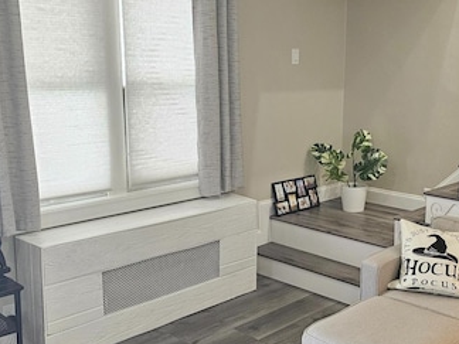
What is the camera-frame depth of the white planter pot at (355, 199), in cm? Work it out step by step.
Opposite edges: (353, 186), (353, 213)
Actual span across the view ≈ 22.4 cm
Span in pixels = 213 − 186 = 27 px
Focal length ≈ 610 px
Depth = focal length × actual span ÷ span in pixels = 610 × 22.4 ÷ 27 = 506.1 cm
